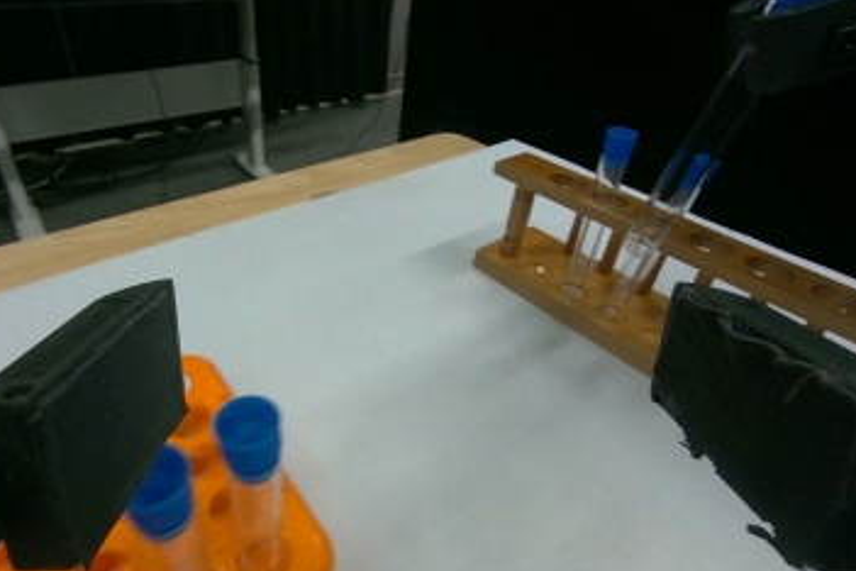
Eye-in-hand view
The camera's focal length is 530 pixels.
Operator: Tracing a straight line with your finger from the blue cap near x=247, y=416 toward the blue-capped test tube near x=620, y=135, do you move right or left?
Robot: right
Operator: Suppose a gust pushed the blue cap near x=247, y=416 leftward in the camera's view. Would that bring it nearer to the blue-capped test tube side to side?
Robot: no
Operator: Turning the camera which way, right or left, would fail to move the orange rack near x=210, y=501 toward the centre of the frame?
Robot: right
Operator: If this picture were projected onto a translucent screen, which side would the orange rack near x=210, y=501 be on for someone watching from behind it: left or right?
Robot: right
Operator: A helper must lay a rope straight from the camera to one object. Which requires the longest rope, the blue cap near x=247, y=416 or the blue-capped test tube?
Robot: the blue-capped test tube
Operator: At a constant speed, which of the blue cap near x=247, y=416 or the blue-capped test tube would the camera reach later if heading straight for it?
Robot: the blue-capped test tube
